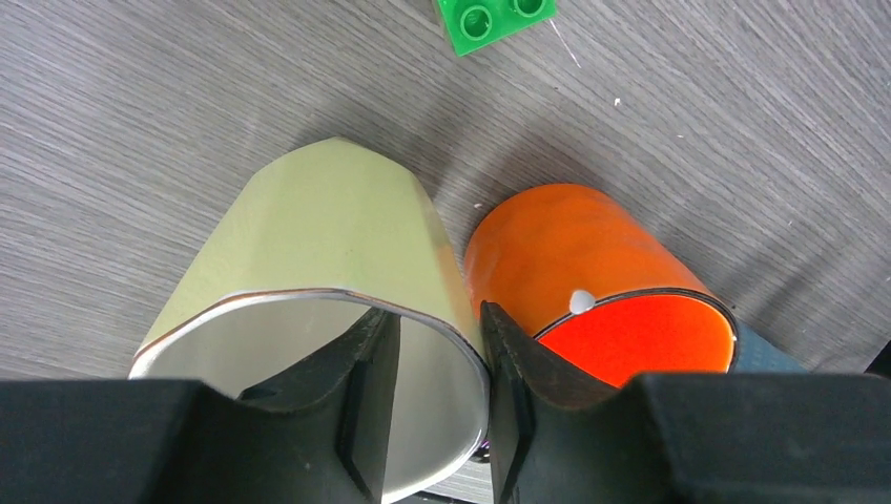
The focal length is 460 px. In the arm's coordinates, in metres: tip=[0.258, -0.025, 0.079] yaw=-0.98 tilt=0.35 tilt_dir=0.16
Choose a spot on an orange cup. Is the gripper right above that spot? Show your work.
Orange cup: pixel (561, 249)
Going straight down, the gripper lands at: (437, 309)
Gap right in the picture ≈ 0.046 m
Gap up in the picture ≈ 0.013 m
Picture right, in the arm's axes = (cos(yaw), sin(yaw)) = (cos(-0.98), sin(-0.98)) = (0.557, -0.830)
Picture up, in the arm's axes = (-sin(yaw), cos(yaw)) = (0.830, 0.557)
Move = gap right × picture right + gap up × picture up = 0.046 × (0.557, -0.830) + 0.013 × (0.830, 0.557) = (0.036, -0.031) m
Target = tip + move = (0.258, -0.025) + (0.036, -0.031) = (0.294, -0.056) m
Length of the move = √(0.036² + (-0.031)²) = 0.048 m
Lined up (within 0.02 m)? 0.048 ≥ 0.02, so no
